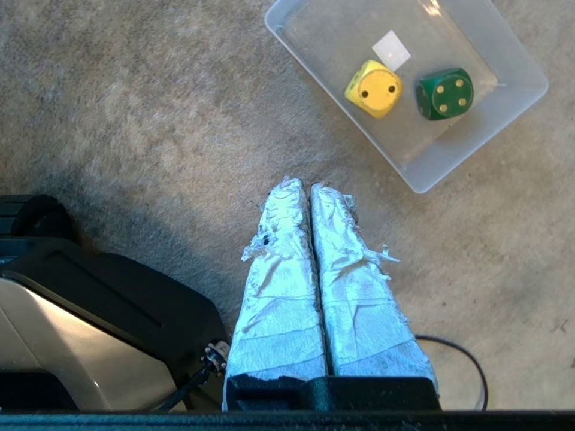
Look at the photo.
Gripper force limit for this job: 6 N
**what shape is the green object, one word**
Cube

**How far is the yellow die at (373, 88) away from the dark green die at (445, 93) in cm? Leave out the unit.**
8.0

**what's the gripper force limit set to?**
6 N

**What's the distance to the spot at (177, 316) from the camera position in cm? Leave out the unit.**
43.9

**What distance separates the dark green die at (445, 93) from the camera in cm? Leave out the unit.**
43.6

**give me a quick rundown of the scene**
The gripper's two silver-wrapped fingers point up over a beige carpet. At the upper right is a translucent plastic bin holding a yellow die, a green die and a small white square. A black and silver piece of equipment sits at the lower left, and a dark cable shows at the lower right.

